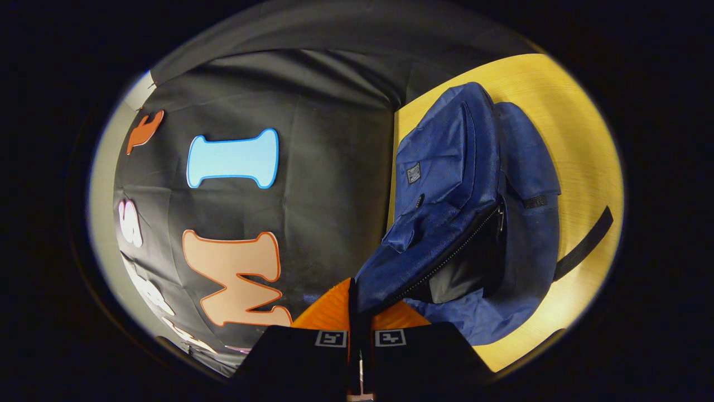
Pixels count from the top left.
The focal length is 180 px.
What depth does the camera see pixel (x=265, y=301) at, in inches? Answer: Its depth is about 16.1 in.
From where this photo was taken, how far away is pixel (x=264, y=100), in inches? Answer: About 15.8 in.
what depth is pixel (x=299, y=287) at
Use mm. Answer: 461 mm.
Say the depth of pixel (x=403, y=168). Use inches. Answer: The camera is 14.7 in from pixel (x=403, y=168).
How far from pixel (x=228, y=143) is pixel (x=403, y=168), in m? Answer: Roughly 0.481 m.
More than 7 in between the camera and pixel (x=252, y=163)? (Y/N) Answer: Y.
